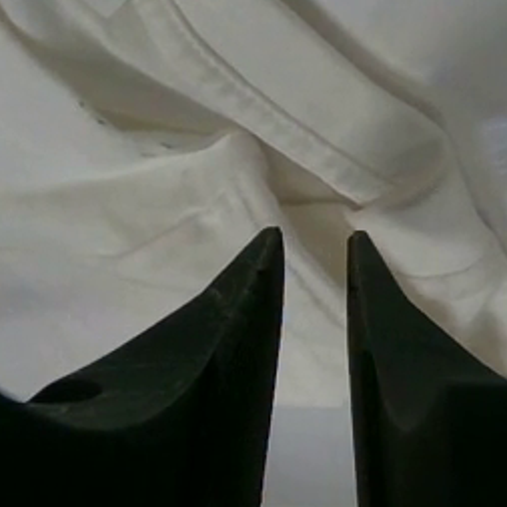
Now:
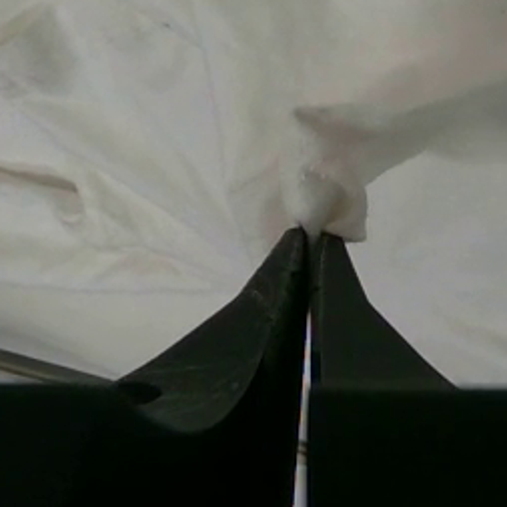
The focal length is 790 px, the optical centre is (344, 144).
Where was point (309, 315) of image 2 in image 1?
on the gripper
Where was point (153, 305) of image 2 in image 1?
hidden
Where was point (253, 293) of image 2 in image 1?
on the gripper
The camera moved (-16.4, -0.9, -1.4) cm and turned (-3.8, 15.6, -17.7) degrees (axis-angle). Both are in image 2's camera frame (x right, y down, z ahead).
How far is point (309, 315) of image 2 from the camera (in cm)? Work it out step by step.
In image 1: it moves with the camera, so can't triangulate
Depth by eye: about 11.3 cm
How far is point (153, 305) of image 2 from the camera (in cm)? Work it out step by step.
In image 1: hidden, so can't triangulate
Depth by eye: about 32.6 cm
